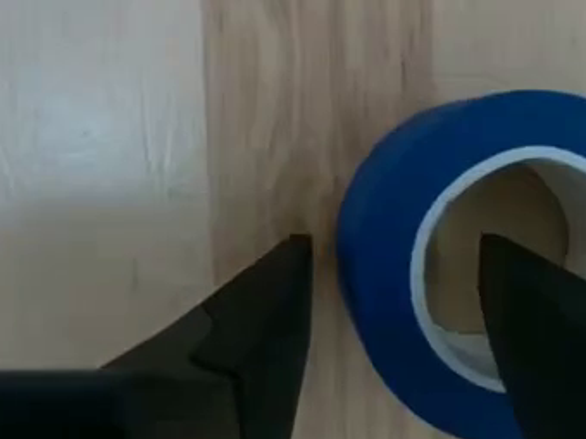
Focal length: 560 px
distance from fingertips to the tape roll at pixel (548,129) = 37 mm
